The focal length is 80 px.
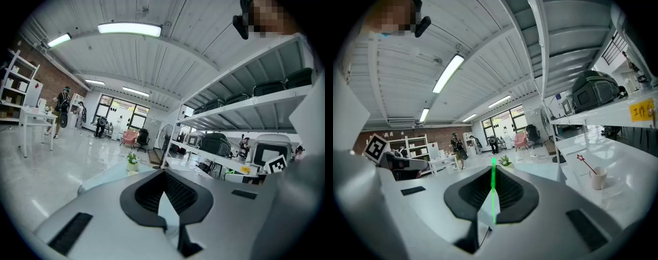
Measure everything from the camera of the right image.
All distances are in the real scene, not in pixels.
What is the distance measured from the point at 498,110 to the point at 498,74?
282.9cm

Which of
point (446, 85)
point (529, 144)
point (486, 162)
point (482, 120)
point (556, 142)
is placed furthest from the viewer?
point (482, 120)

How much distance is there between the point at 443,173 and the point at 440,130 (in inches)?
105.99

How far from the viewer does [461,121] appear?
5093mm

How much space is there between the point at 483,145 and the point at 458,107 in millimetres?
2938

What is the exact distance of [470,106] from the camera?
3.96 meters

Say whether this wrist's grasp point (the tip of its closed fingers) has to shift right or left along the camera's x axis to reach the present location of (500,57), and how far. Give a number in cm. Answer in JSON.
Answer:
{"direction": "right", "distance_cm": 14.6}

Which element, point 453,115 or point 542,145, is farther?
point 453,115

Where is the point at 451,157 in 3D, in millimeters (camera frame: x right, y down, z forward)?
(-1366, 881, 2095)

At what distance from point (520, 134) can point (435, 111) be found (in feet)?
14.73

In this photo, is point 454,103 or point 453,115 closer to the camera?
point 454,103

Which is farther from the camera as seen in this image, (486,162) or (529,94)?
(529,94)

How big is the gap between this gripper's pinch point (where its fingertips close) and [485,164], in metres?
3.29

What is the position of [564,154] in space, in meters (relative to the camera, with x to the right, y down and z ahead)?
(0.745, 0.274, 0.636)

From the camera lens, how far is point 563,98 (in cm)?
64.5

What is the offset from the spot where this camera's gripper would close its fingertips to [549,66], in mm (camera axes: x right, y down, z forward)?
(432, -535, 317)

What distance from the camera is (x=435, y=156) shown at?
3257 mm

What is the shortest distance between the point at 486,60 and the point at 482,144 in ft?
15.43

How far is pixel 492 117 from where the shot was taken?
5.14 m

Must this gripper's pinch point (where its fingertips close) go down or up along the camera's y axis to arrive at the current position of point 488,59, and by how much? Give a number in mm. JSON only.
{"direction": "up", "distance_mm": 1803}

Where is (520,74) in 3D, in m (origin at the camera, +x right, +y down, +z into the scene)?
(0.908, -1.973, 2.349)

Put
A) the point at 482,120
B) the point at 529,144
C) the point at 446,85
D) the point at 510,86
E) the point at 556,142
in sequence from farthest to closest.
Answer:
the point at 482,120 → the point at 529,144 → the point at 510,86 → the point at 446,85 → the point at 556,142

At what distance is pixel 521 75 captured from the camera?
2.41m

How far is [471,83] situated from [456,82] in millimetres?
499

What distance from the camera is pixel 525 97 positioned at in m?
4.21

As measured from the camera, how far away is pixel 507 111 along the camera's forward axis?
187.43 inches

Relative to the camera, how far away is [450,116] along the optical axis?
4.29 meters
